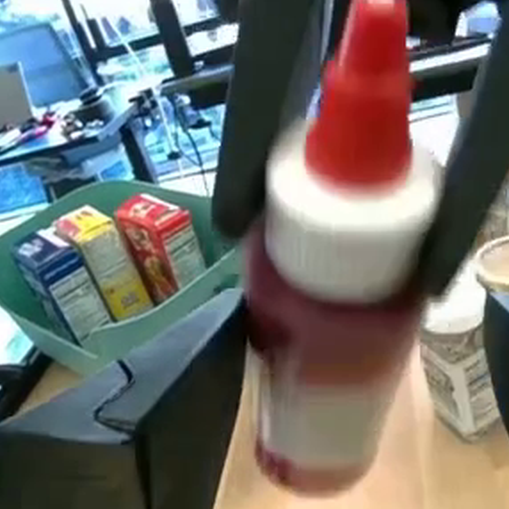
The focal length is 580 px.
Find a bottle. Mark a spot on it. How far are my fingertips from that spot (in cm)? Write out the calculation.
Where the fingertips would meet: pixel (364, 316), depth ≈ 11.0 cm
Bottle: pixel (335, 305), depth ≈ 8.9 cm
Forward = object depth - fingertip depth = 8.9 - 11.0 = -2.1 cm
Right of the fingertips ≈ -0.6 cm
Down from the fingertips ≈ -0.5 cm
Distance = √(forward² + right² + down²) = √((-2.1)² + (-0.6)² + (-0.5)²) = 2.2 cm
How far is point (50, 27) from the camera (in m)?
3.17
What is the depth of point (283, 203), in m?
0.08
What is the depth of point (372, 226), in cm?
7.8
